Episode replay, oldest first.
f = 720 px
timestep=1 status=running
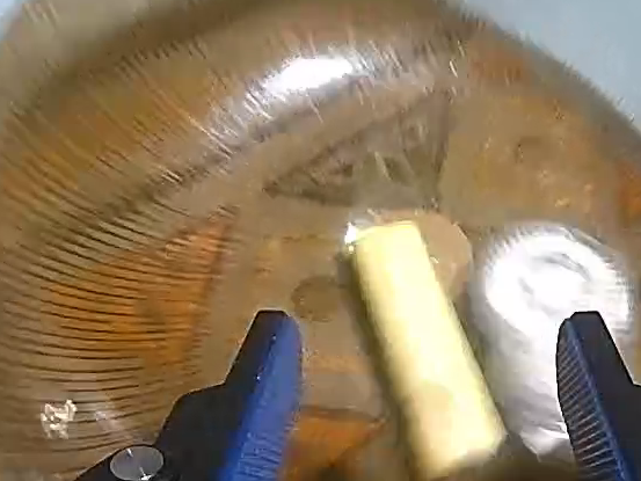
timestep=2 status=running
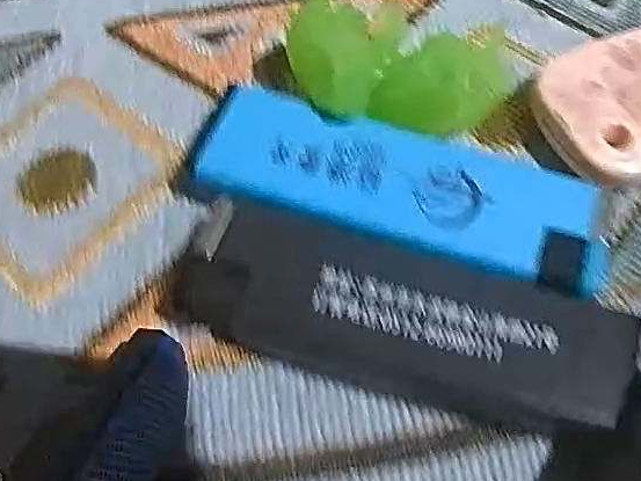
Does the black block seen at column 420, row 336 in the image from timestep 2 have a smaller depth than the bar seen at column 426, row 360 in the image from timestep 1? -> Yes
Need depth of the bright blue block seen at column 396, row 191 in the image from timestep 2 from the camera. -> About 0.129 m
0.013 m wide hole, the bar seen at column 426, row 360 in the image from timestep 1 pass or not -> No
